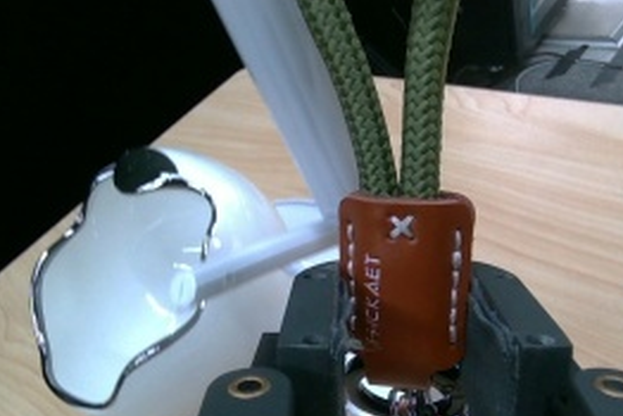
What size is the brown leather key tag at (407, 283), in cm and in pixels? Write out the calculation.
True span ~ 3.2 cm
Endpoints: (407, 198), (407, 386)
Apparent span = 386 - 198 = 188 px
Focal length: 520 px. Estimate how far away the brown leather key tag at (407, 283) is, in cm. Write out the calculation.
Depth = focal length * true span / apparent span = 520 * 3.2 / 188 = 8.9 cm
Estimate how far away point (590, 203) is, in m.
0.29
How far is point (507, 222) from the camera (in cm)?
29.7
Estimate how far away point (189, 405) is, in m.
0.22
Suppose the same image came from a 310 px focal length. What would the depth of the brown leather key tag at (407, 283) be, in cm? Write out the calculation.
Depth = focal length * true span / apparent span = 310 * 3.2 / 188 = 5.3 cm
